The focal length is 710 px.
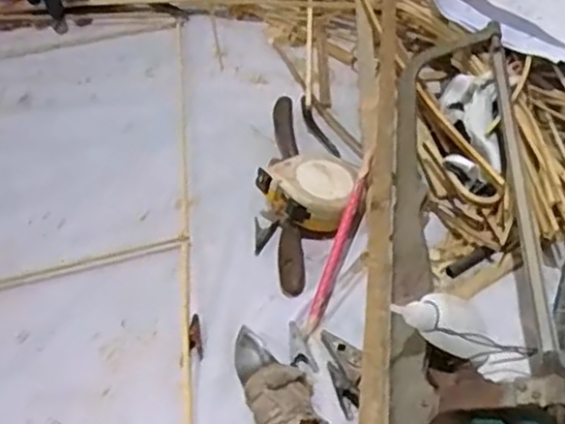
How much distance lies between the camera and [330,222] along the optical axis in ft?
1.819

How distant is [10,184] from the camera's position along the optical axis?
67.9 cm

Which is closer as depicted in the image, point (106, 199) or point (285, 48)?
point (106, 199)

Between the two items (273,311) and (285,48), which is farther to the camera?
(285,48)

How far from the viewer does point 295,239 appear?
0.556 m

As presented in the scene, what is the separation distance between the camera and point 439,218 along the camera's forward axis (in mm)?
547

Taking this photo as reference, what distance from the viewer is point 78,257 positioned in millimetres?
596

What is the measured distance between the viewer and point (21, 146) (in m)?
0.723

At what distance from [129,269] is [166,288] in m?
0.043

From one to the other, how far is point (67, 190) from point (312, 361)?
1.019 feet

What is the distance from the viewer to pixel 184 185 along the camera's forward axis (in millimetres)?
644

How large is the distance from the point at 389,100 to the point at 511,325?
0.223 m

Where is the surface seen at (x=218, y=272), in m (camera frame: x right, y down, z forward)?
(-0.049, 0.047, 0.549)

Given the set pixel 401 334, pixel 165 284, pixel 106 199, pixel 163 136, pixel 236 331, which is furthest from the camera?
pixel 163 136

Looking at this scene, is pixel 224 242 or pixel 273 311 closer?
pixel 273 311

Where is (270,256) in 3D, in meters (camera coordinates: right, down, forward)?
(-0.009, 0.035, 0.557)

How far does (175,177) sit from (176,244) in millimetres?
95

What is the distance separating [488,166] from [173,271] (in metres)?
0.258

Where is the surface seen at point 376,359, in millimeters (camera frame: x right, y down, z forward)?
(59, 93, 442)

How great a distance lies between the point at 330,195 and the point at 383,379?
16.7 centimetres

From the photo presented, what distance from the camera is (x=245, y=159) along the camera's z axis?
65.6 cm

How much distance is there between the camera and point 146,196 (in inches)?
24.94

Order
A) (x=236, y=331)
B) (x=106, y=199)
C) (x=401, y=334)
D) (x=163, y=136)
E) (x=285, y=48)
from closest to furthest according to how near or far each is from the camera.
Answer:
(x=401, y=334), (x=236, y=331), (x=106, y=199), (x=163, y=136), (x=285, y=48)
